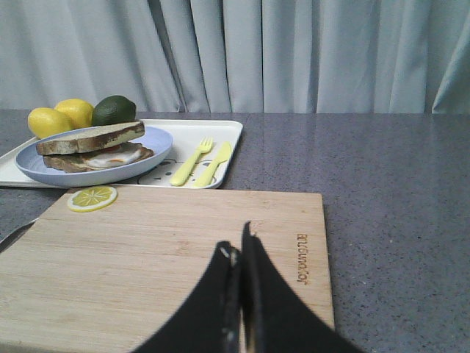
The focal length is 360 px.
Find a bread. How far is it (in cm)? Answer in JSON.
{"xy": [100, 137], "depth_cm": 47.4}
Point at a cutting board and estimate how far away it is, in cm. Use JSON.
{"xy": [92, 281], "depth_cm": 32.9}
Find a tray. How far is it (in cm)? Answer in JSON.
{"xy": [188, 132], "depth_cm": 68.5}
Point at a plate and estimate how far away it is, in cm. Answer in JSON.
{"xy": [157, 139], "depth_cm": 60.3}
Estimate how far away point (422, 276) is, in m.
0.338
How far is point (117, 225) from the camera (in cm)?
40.3
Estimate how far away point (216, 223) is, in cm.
39.9
